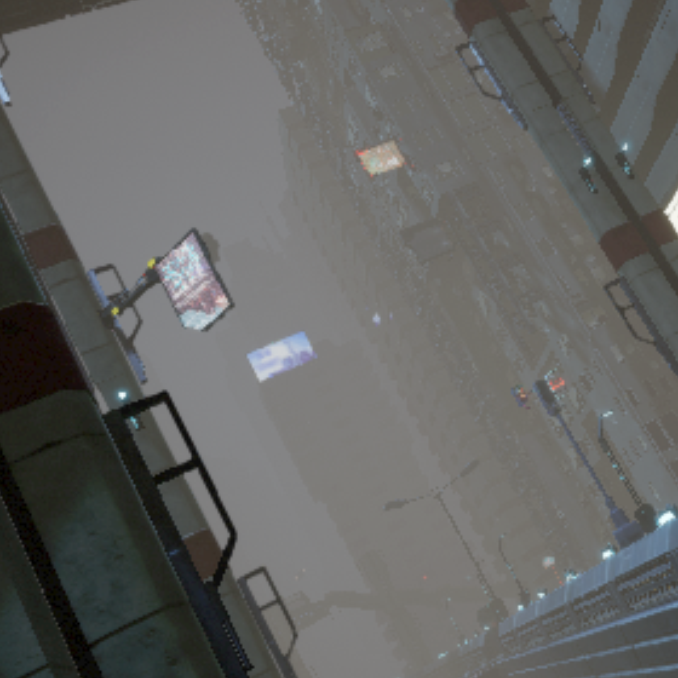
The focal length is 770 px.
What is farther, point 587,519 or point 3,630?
point 587,519

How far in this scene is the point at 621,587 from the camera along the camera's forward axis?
24.8m

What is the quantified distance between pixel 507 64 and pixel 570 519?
45.1 meters

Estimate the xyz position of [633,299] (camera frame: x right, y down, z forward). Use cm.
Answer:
(855, -112, 2172)

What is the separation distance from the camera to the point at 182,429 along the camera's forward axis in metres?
8.87

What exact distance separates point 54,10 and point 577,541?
49610 mm

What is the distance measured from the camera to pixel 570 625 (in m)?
31.9

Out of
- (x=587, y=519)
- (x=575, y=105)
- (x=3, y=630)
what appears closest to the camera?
(x=3, y=630)

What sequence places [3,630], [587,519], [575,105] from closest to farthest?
[3,630], [575,105], [587,519]

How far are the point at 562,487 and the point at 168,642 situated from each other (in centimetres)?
5935

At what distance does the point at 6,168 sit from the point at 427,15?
45.9 metres

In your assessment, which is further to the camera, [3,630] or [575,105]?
[575,105]

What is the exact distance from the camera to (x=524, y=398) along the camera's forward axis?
27691mm

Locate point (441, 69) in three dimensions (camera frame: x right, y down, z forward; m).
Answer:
(8.13, -18.82, 59.95)

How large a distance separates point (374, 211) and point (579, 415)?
28.6 m

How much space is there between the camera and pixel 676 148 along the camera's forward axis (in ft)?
103

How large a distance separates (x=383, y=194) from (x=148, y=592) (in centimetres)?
6357

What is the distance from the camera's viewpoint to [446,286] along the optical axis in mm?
70137

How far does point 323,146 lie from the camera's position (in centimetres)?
8289

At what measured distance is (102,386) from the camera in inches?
807

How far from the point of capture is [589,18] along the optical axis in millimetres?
35304

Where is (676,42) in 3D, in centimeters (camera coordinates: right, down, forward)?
(1286, -1091, 2961)
